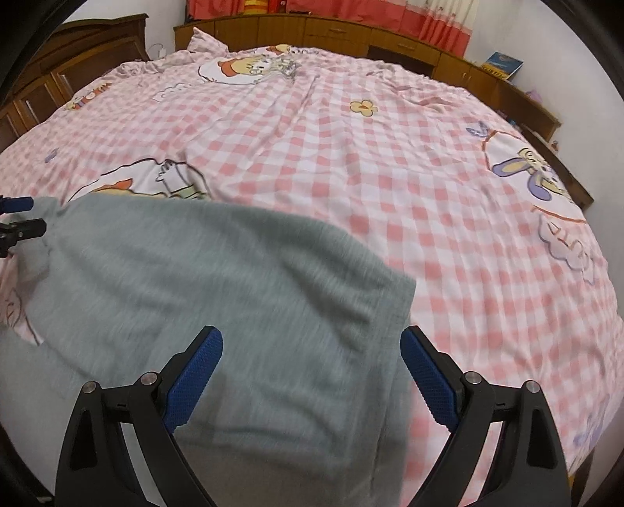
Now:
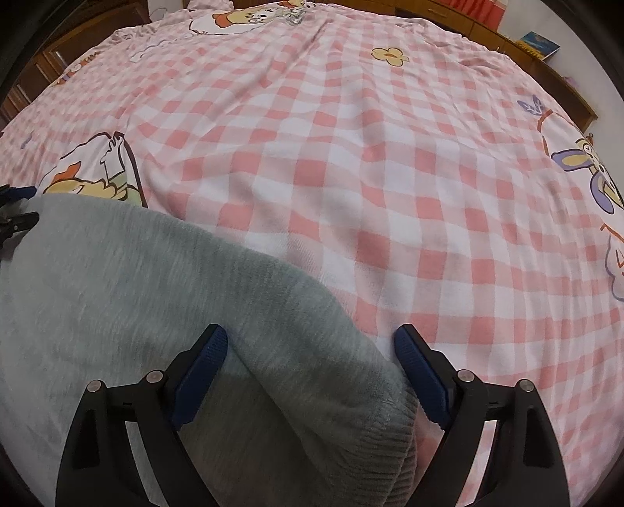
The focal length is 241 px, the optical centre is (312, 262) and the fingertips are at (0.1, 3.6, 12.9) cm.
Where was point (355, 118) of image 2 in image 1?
[341, 159]
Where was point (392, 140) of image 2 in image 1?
[364, 171]
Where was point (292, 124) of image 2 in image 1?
[304, 163]
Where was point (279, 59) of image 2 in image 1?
[285, 114]
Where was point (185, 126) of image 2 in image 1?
[231, 161]
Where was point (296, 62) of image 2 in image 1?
[297, 116]
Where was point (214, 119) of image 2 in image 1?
[250, 158]
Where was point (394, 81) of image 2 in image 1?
[366, 129]
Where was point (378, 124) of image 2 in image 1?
[356, 162]
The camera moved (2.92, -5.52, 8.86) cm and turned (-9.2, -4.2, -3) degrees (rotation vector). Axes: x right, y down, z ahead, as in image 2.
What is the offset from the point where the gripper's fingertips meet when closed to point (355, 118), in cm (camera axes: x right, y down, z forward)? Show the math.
Same point in image 1: (341, 159)
Lens distortion: too large to triangulate
Depth ~ 14.9 cm
Right of the camera ~ 3.1 cm
Down from the camera ~ -10.4 cm
Offset = (right, down, depth) - fingertips = (3.1, -10.4, 14.9) - (0.1, 3.6, 12.9) = (3.0, -14.0, 2.0) cm
Between the fingers? no
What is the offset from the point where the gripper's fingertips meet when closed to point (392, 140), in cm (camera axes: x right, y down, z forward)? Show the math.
Same point in image 1: (364, 171)
Lens distortion: too large to triangulate
Depth ~ 13.5 cm
Right of the camera ~ 5.1 cm
Down from the camera ~ -7.9 cm
Offset = (right, down, depth) - fingertips = (5.1, -7.9, 13.5) - (0.1, 3.6, 12.9) = (5.0, -11.5, 0.6) cm
Between the fingers? no
